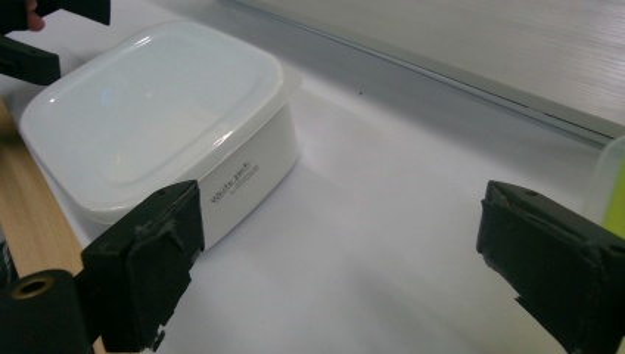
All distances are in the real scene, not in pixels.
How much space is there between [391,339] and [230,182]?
10.4 centimetres

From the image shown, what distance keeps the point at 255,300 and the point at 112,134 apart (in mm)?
107

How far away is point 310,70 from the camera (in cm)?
25.8

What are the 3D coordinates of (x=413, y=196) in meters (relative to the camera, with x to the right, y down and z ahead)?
(0.057, 0.011, 0.179)

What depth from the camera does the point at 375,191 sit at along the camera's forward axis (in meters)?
0.185

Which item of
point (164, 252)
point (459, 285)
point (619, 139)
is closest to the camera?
point (164, 252)

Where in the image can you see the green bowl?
(615,186)

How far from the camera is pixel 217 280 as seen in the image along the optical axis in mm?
169

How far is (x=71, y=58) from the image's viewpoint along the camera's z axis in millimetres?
330

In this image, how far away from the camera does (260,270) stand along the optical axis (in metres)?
0.169

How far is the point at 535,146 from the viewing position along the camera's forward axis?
0.185m

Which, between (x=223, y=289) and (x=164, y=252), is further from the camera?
(x=223, y=289)

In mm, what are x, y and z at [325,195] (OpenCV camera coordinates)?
(8, 11, 189)

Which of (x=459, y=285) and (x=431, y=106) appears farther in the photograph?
(x=431, y=106)

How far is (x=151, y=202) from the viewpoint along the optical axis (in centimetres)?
7.8

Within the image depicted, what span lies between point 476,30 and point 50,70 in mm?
292

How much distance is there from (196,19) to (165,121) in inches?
9.31

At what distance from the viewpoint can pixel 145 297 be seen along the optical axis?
0.063 metres
